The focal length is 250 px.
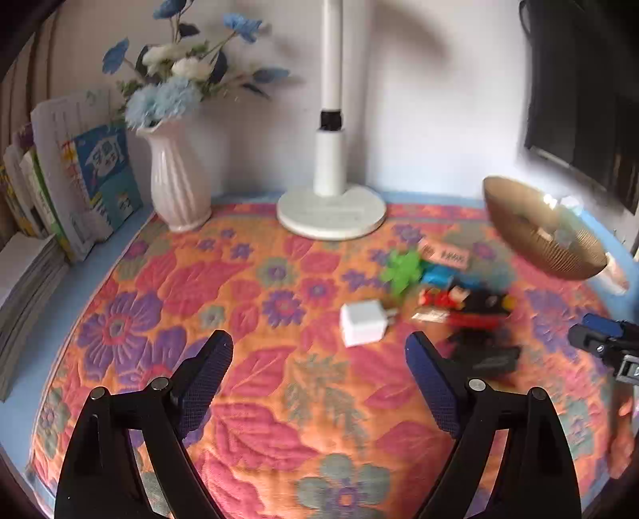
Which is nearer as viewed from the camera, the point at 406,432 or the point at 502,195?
the point at 406,432

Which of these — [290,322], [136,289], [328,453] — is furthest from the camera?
[136,289]

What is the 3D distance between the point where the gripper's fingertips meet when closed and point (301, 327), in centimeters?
7.5

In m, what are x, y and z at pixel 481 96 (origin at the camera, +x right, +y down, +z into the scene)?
(0.317, -0.328, 0.305)

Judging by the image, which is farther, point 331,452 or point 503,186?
point 503,186

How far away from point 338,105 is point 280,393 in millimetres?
342

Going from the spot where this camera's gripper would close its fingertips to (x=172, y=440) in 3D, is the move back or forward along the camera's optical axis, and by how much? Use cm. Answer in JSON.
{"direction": "back", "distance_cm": 8.8}

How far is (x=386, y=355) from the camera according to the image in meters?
0.18

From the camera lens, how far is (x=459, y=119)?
1.132ft

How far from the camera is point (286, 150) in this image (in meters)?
0.40

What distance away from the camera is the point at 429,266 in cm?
23.9

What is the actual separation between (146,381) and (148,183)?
44.6 cm

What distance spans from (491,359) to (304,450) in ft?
0.49

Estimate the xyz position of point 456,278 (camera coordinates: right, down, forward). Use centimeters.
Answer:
(13.8, 1.1, 21.4)

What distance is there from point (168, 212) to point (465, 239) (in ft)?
1.39

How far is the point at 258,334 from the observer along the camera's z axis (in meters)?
0.20

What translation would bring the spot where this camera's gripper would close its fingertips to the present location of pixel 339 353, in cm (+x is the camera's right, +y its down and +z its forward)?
(1.8, 3.3, 5.2)

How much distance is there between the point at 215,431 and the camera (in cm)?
12.9

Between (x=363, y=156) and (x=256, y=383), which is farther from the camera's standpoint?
(x=363, y=156)

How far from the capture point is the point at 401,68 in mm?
296

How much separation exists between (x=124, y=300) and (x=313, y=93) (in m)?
0.41

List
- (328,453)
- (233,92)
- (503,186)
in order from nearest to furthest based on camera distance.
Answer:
(328,453)
(233,92)
(503,186)

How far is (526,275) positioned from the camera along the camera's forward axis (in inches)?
9.60

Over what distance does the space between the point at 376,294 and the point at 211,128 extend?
0.39m

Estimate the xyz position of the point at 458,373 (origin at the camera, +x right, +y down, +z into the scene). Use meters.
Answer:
(0.051, 0.038, 0.071)

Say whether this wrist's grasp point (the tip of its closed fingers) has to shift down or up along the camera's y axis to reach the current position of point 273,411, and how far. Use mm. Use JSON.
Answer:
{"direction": "down", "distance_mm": 64}

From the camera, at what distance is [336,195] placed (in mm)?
364
